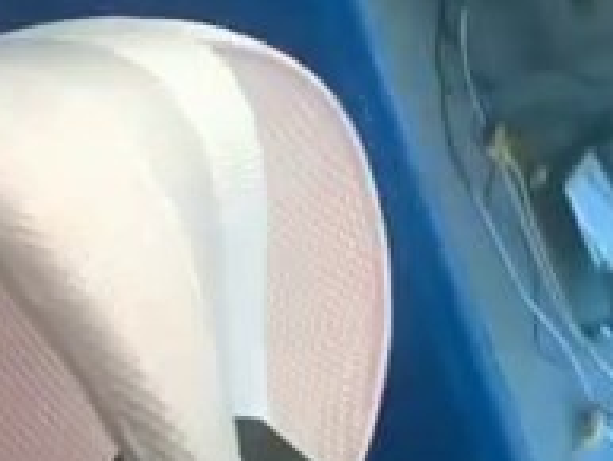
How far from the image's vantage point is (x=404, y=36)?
2961mm

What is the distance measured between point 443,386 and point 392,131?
0.097 metres

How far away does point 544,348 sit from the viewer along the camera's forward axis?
3172 millimetres

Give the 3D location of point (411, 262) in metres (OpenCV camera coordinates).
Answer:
(0.037, 0.012, 0.395)

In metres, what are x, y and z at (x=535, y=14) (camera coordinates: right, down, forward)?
(0.670, -0.650, 3.353)

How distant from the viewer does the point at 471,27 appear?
10.645 ft

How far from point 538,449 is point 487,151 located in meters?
0.871

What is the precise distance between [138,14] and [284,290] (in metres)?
0.282

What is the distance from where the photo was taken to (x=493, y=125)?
3.257 metres

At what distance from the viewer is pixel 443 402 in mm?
401

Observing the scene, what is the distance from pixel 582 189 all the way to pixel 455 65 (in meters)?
0.631

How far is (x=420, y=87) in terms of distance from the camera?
2.951m

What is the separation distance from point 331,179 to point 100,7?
0.284 meters

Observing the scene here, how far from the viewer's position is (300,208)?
17.2 centimetres

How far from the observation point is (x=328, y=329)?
0.571 ft

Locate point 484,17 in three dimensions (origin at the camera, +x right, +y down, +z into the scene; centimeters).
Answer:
(51.6, -63.9, 331.8)

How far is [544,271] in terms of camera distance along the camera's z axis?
3.288m

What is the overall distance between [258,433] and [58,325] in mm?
31
